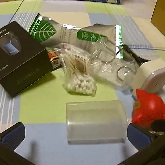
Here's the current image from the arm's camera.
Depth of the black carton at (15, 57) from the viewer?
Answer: Around 20.2 cm.
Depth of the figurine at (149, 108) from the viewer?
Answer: Around 18.6 cm.
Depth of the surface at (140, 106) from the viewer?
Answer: Around 19.3 cm.
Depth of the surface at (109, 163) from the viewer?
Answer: Around 16.8 cm.
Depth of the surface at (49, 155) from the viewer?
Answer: Around 16.8 cm.
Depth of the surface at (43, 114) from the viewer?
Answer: Around 20.5 cm.
